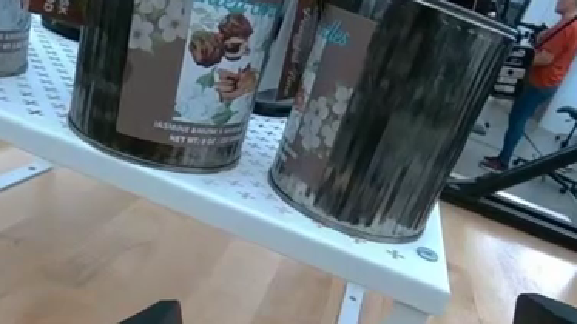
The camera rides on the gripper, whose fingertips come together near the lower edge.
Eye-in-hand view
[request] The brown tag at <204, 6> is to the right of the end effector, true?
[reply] No.
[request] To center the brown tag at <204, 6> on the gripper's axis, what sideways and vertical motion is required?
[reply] 4.3 cm to the left, 6.8 cm up.
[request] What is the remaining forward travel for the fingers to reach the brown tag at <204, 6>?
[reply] 9.1 cm.
